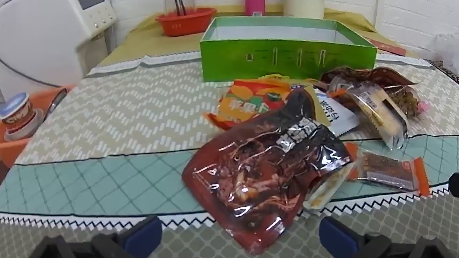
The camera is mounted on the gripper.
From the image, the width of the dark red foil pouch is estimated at 13 cm.
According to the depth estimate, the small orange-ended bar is 22 cm from the camera.
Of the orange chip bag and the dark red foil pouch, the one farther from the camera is the orange chip bag.
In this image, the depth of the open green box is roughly 36 cm.
